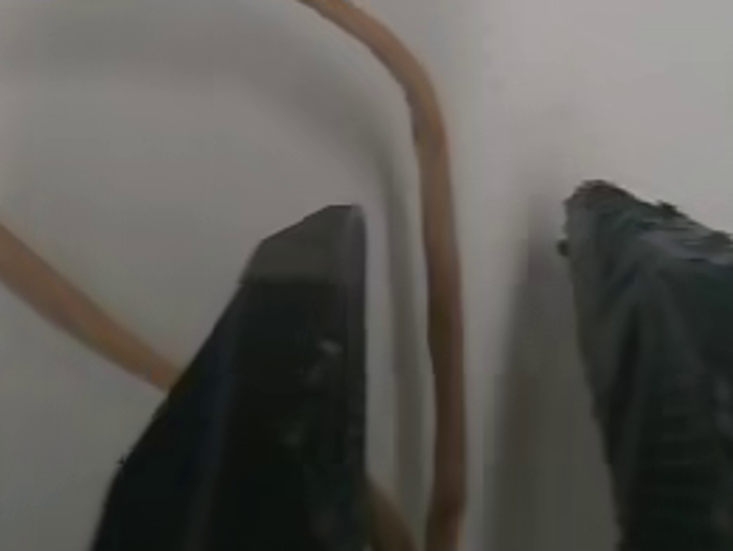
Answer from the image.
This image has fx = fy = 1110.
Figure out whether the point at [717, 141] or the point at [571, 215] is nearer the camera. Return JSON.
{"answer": "point at [571, 215]"}
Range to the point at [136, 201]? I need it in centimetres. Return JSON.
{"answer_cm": 11}
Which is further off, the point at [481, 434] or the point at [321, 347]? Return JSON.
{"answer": "point at [481, 434]"}
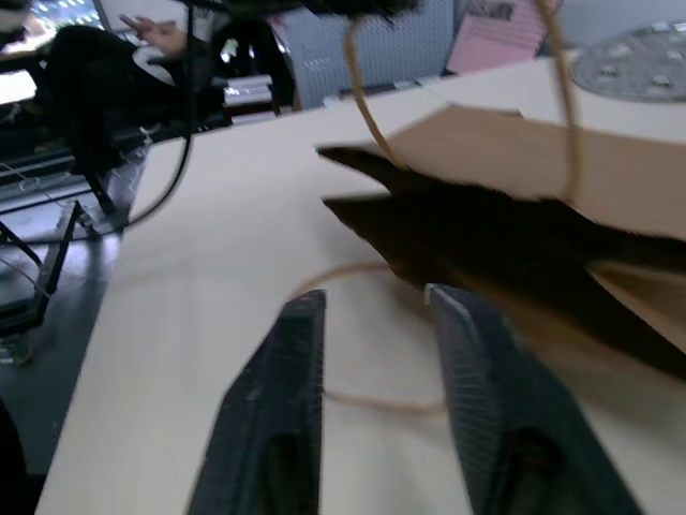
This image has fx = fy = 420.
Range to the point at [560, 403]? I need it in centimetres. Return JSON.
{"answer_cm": 6}
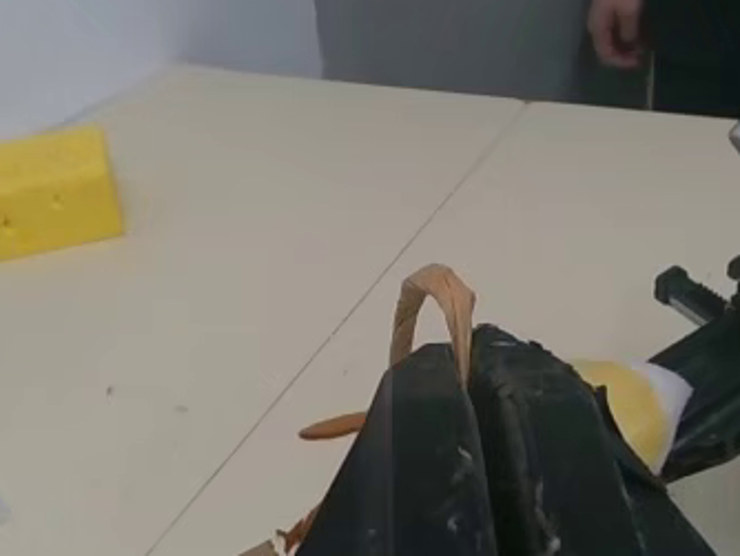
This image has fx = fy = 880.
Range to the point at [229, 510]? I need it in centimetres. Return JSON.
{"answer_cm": 40}
